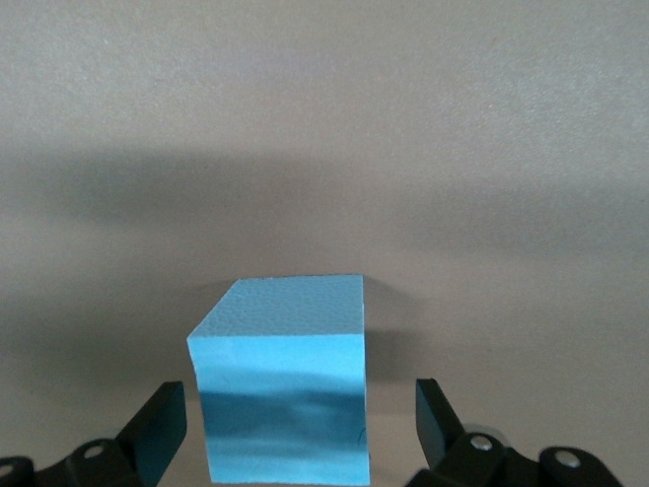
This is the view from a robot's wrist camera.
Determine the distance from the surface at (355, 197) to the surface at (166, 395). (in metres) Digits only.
0.107
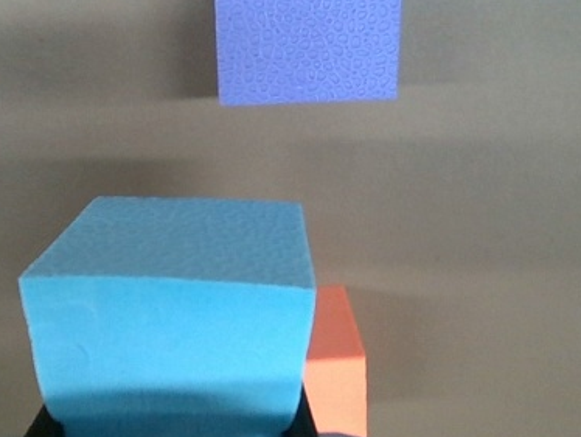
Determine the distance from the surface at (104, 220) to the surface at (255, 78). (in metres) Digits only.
0.076
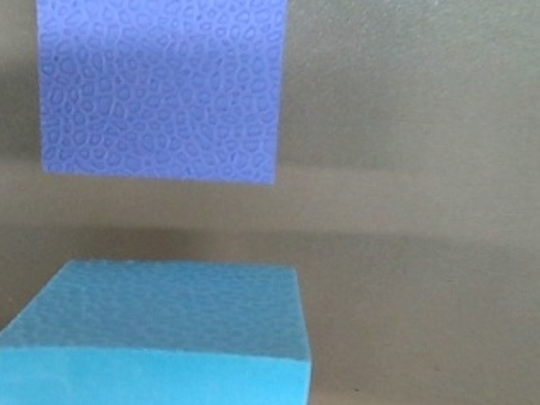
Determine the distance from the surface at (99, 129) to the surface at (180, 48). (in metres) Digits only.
0.027
